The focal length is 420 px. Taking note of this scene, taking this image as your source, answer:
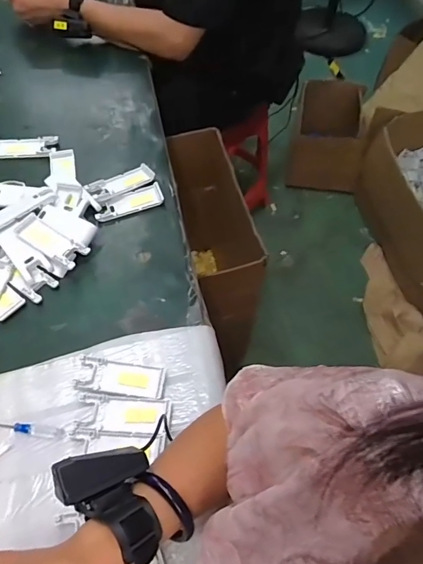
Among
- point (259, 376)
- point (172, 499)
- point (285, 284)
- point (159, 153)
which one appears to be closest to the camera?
point (172, 499)

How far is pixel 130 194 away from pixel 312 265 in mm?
942

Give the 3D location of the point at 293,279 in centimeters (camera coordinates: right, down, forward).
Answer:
(29.1, -0.7, 149.5)

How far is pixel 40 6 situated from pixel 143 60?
0.708ft

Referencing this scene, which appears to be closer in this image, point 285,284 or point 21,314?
point 21,314

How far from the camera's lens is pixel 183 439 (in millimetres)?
406

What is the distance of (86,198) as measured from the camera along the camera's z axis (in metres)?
0.622

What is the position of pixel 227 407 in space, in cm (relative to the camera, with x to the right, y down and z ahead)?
(1.5, 11.9, 39.7)

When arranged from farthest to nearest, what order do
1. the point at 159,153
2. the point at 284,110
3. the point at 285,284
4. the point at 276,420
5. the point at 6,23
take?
the point at 285,284 → the point at 284,110 → the point at 6,23 → the point at 159,153 → the point at 276,420

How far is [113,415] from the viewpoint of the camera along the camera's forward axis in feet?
1.529

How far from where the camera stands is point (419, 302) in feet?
4.541

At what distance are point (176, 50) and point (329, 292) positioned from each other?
930mm

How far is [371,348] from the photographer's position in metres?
1.374

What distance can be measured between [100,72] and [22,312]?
522mm

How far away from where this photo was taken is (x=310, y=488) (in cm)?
22.3

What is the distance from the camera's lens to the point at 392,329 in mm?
1316

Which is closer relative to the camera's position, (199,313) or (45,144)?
(199,313)

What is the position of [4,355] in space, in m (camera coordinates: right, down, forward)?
(-0.255, 0.091, 0.514)

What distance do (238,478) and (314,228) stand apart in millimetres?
1409

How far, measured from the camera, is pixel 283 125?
1.341 meters

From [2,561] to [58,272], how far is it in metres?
0.357

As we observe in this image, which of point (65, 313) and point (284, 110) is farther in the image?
point (284, 110)

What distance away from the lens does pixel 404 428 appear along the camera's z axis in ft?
0.660
